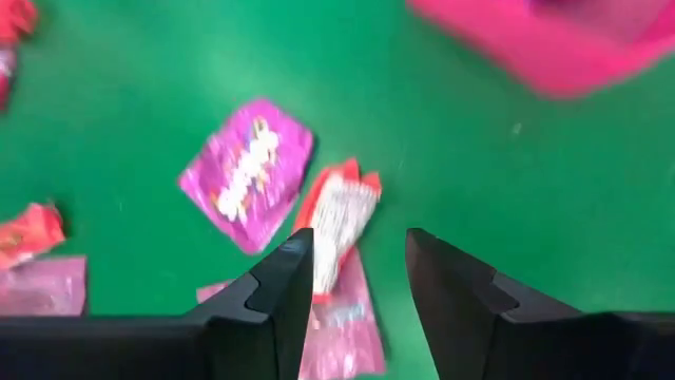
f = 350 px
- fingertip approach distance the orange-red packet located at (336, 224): 2.5 in.
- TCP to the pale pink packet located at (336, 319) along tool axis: 2.0 in.
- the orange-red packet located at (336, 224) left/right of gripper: Left.
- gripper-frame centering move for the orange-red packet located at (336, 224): Left by 0.4 in, down by 0.9 in.
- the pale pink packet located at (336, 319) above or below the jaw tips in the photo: Below.
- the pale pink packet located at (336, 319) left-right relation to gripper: Left.
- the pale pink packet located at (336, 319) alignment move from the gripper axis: Left by 0.4 in, down by 2.9 in.
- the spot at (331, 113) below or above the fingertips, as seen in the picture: Above.
